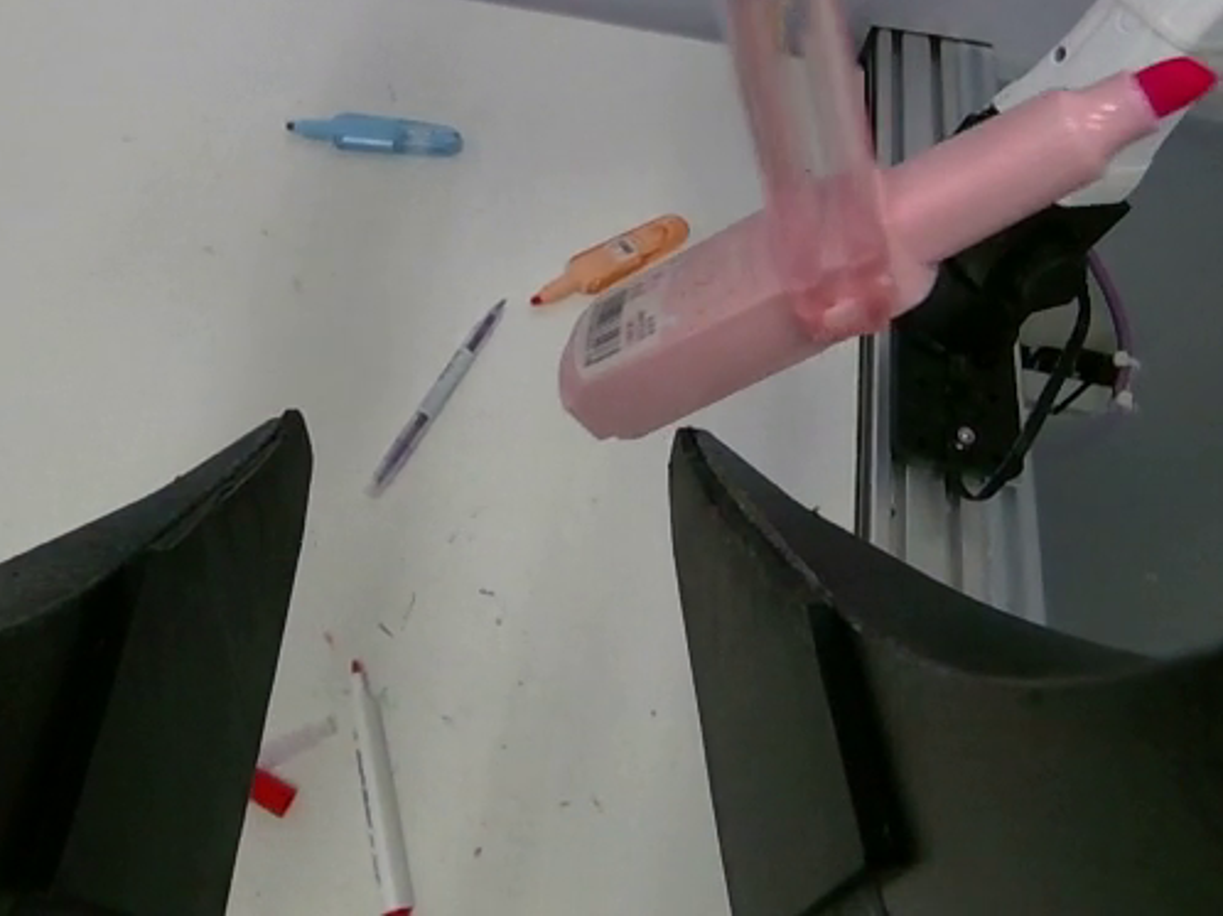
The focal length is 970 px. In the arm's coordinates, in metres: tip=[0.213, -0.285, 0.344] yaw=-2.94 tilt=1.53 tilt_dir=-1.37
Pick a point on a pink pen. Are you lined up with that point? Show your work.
Pink pen: at (708, 325)
Going straight down, the gripper lands at: (488, 833)
Offset right in the image ≈ 0.027 m
Offset up in the image ≈ -0.004 m
Image right, in the arm's axes = (cos(yaw), sin(yaw)) = (cos(-2.94), sin(-2.94)) = (-0.980, -0.200)
Image up, in the arm's axes = (-sin(yaw), cos(yaw)) = (0.200, -0.980)
Move = offset right × image right + offset up × image up = 0.027 × (-0.980, -0.200) + (-0.004) × (0.200, -0.980) = (-0.027, -0.001) m
Goal = tip + move = (0.213, -0.285) + (-0.027, -0.001) = (0.186, -0.286) m
Distance to move = √((-0.027)² + (-0.001)²) = 0.027 m
Lined up (within 0.02 m)? 0.027 ≥ 0.02, so no
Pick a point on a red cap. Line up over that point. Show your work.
Red cap: at (281, 794)
Going straight down, the gripper lands at: (488, 833)
Offset right in the image ≈ -0.090 m
Offset up in the image ≈ 0.012 m
Image right, in the arm's axes = (cos(yaw), sin(yaw)) = (cos(-2.94), sin(-2.94)) = (-0.980, -0.200)
Image up, in the arm's axes = (-sin(yaw), cos(yaw)) = (0.200, -0.980)
Move = offset right × image right + offset up × image up = -0.090 × (-0.980, -0.200) + 0.012 × (0.200, -0.980) = (0.091, 0.006) m
Goal = tip + move = (0.213, -0.285) + (0.091, 0.006) = (0.304, -0.279) m
Distance to move = √(0.091² + 0.006²) = 0.091 m
Lined up to begin with (within 0.02 m)? 0.091 ≥ 0.02, so no
